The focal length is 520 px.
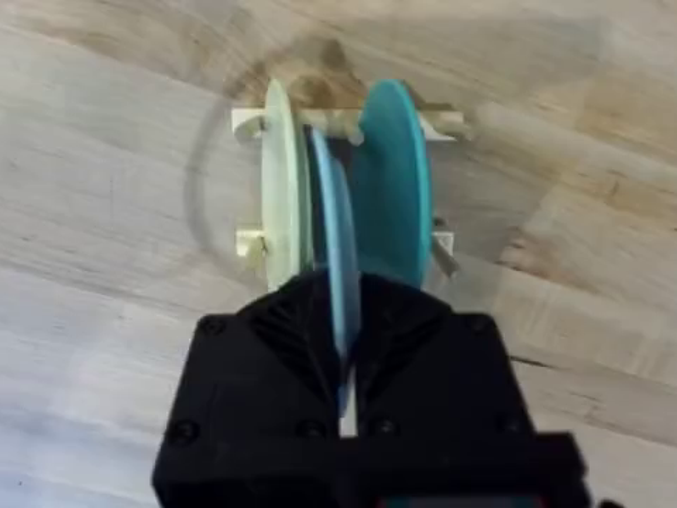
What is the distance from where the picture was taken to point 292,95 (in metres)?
0.29

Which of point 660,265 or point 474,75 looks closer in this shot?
point 474,75

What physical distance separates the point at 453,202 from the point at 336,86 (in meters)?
0.10

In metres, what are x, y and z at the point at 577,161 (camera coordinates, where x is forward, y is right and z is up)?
(0.307, 0.143, 0.055)

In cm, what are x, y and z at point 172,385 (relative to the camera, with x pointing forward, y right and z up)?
(33.8, -10.8, -8.6)

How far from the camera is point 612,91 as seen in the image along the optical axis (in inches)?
11.62

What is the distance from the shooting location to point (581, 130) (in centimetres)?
30.1

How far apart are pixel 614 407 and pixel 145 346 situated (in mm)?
322

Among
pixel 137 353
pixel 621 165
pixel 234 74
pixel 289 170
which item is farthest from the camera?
pixel 137 353

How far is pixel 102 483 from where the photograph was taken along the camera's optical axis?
1.176ft

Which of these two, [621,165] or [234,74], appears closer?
[234,74]

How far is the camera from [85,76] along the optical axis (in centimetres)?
27.7

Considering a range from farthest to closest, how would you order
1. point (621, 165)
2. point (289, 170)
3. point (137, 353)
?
point (137, 353)
point (621, 165)
point (289, 170)

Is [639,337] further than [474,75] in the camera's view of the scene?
Yes

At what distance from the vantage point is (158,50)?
0.28 metres

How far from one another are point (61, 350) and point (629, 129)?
1.220 feet

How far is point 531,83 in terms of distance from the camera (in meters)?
0.29

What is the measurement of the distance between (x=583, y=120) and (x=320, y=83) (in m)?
0.15

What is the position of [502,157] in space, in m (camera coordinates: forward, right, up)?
(0.304, 0.097, 0.057)

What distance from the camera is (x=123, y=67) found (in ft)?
0.91

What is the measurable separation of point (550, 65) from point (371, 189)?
133 mm

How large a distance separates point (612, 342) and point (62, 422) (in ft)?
1.21

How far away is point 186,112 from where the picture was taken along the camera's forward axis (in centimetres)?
28.6
